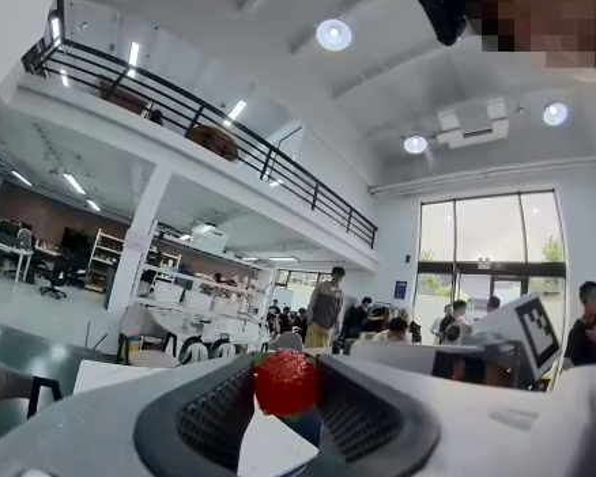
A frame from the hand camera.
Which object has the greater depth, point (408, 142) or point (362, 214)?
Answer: point (362, 214)
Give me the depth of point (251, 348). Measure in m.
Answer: 3.21 m
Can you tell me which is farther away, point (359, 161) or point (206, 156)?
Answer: point (359, 161)
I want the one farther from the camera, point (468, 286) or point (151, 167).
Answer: point (468, 286)
